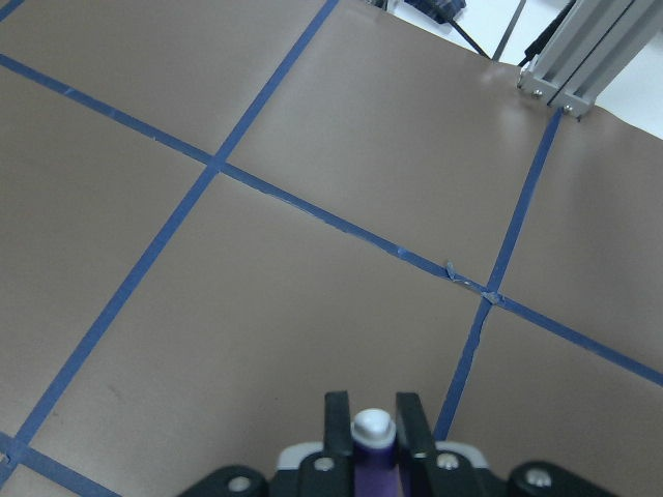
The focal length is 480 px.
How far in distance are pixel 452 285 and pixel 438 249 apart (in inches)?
1.24

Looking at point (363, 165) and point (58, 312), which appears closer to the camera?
point (58, 312)

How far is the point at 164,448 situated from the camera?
0.307 m

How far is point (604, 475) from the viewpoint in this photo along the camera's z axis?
1.107 feet

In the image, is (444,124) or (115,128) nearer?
(115,128)

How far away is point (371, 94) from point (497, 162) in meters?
0.130

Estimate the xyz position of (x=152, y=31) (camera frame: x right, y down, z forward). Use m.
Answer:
(-0.167, -0.197, 0.435)

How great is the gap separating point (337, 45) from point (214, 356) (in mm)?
309

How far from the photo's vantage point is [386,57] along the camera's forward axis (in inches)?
18.13

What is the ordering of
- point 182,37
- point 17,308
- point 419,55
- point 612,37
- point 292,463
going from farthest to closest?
point 419,55, point 182,37, point 612,37, point 17,308, point 292,463

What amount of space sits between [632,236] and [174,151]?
399 mm

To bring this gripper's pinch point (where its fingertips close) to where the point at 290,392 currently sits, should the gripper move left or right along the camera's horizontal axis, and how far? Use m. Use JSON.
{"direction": "left", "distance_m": 0.043}

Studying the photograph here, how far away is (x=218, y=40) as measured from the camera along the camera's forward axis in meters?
0.441

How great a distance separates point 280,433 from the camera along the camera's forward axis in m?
0.320

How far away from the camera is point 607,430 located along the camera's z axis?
0.350 metres

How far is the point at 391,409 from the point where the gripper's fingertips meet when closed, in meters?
0.185

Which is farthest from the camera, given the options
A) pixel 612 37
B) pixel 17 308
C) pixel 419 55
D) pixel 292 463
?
pixel 419 55

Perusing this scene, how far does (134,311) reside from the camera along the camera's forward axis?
1.108 ft

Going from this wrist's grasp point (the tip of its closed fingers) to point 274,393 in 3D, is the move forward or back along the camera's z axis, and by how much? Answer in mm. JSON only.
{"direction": "forward", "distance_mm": 168}

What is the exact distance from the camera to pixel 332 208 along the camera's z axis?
0.390 m

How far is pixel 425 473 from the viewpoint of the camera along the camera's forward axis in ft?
0.361

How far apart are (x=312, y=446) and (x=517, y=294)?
0.295 metres

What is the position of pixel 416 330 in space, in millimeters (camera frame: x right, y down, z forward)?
(61, 62, 360)

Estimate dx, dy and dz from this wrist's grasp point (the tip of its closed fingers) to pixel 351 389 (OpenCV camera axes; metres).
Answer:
(-0.001, 0.042, 0.176)

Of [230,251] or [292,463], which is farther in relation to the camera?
[230,251]

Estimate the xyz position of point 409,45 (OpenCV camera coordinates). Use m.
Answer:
(0.072, -0.199, 0.470)

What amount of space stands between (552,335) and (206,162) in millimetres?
308
